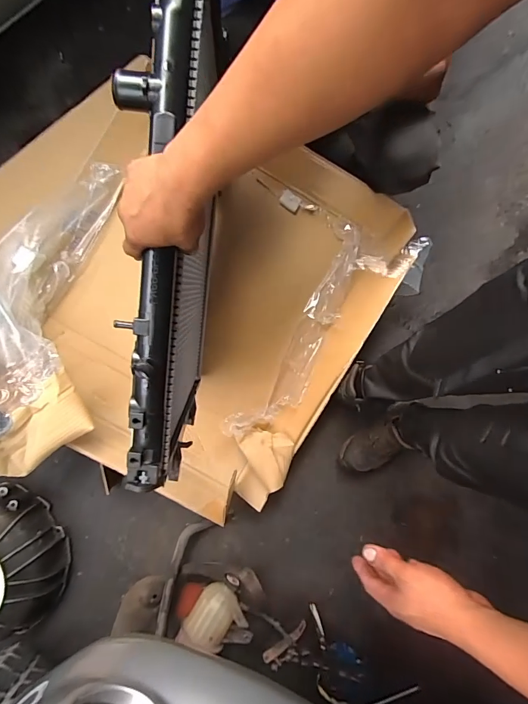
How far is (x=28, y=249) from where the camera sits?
87.9 centimetres

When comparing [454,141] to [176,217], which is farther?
[454,141]

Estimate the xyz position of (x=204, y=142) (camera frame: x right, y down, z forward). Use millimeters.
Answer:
(-47, -163, 295)

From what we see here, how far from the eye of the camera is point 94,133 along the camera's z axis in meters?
1.03

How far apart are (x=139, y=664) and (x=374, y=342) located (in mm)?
1011

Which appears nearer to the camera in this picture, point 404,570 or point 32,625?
point 404,570

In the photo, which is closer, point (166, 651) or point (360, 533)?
point (166, 651)

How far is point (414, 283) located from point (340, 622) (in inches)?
38.42

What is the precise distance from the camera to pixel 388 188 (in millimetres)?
928

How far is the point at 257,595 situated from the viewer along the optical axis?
1039 mm

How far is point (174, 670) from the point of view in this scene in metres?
0.52

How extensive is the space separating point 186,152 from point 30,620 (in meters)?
1.17

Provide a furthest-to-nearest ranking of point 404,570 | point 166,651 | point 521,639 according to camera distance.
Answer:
1. point 166,651
2. point 404,570
3. point 521,639

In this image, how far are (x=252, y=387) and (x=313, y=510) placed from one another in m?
0.43

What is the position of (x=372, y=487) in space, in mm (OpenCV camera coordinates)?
(332, 420, 1209)

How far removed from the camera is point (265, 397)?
111.4cm

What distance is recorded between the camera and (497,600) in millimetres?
1172

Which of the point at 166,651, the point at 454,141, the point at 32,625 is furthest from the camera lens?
the point at 454,141

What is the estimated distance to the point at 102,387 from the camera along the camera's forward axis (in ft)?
3.40

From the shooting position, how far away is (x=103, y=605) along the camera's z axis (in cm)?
104.8

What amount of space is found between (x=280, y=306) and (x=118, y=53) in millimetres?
1159

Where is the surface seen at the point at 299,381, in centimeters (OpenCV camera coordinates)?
(9.7, 8.4, 109.8)

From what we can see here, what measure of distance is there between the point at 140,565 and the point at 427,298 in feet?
3.81
